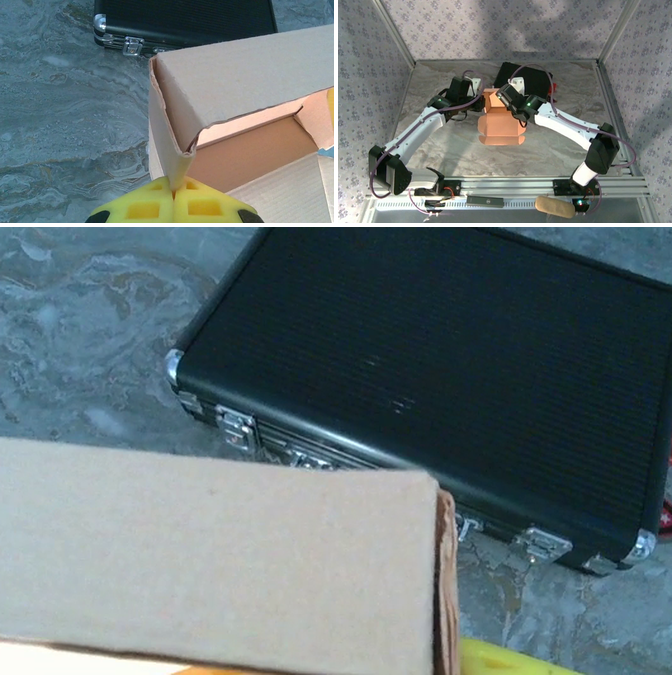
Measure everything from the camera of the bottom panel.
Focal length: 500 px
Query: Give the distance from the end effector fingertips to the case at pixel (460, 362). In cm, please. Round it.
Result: It's 24 centimeters.
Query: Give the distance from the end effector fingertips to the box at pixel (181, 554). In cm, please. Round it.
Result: It's 5 centimeters.
